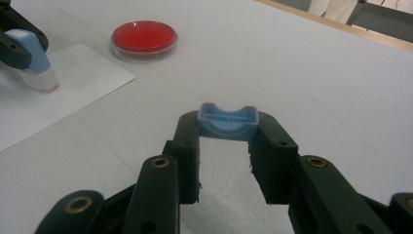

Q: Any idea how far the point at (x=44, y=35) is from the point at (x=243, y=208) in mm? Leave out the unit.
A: 222
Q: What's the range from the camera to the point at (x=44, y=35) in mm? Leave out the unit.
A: 190
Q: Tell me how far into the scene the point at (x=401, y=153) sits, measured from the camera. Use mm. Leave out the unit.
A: 178
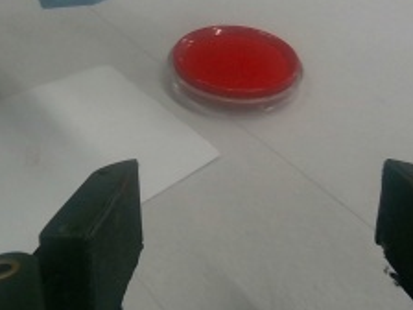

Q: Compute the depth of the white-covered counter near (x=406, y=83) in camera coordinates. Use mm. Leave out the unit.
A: 254
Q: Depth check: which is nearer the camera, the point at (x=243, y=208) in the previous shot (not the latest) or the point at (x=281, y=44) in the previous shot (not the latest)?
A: point at (x=243, y=208) in the previous shot (not the latest)
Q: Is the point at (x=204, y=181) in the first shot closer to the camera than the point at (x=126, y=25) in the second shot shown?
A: Yes
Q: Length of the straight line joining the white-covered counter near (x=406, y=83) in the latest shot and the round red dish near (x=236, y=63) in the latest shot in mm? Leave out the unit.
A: 113
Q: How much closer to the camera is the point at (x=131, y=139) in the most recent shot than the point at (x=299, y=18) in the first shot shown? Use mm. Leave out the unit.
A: 165
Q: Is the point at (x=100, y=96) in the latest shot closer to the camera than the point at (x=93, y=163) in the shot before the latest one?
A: No
